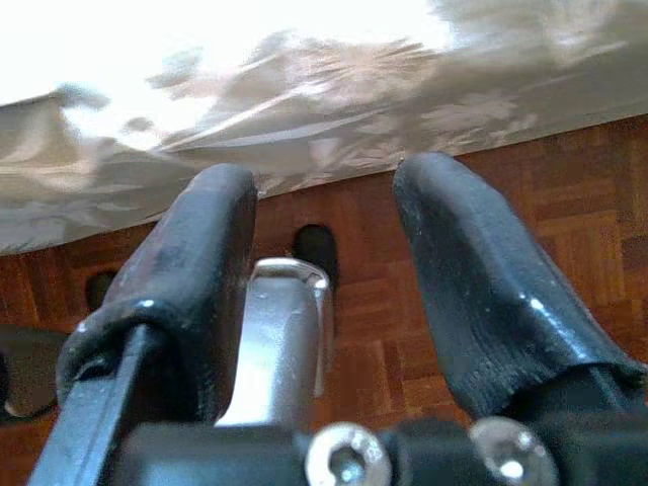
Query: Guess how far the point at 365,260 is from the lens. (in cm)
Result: 67.2 cm
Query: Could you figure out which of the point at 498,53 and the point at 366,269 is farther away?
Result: The point at 366,269
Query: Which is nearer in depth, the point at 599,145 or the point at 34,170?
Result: The point at 34,170
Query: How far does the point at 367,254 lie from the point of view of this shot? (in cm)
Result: 67.0 cm
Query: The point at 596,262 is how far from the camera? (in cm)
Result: 67.8 cm
